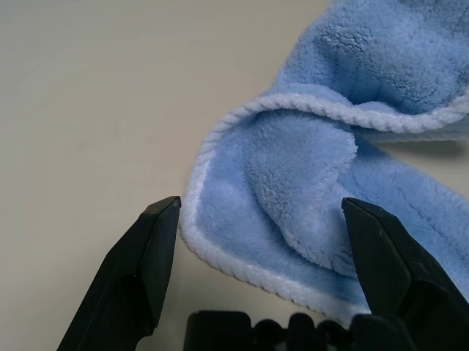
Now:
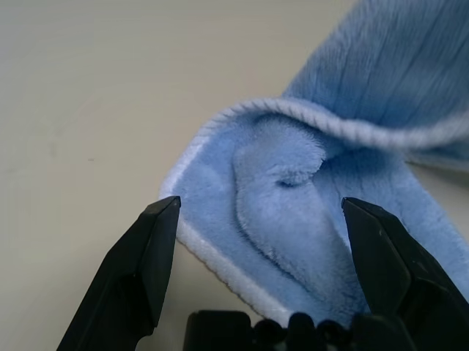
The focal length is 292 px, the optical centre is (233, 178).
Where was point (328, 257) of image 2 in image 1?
hidden
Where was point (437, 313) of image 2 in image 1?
on the gripper
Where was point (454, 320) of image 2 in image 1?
on the gripper
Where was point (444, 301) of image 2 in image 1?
on the gripper
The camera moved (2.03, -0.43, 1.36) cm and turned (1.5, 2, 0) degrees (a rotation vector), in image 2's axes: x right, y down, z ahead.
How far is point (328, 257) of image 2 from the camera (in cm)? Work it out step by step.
Same point in image 1: hidden, so can't triangulate
Depth: about 11.8 cm
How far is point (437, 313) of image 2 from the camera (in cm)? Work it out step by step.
Same point in image 1: it moves with the camera, so can't triangulate
Depth: about 7.0 cm
